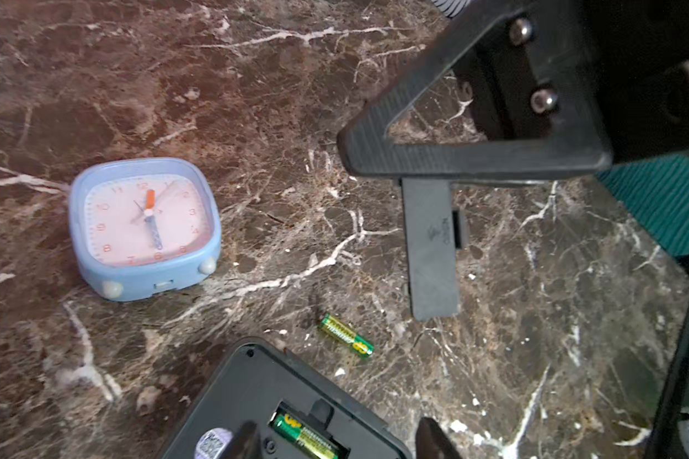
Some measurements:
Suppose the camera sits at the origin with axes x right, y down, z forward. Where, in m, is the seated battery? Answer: -0.015, 0.127, 0.241
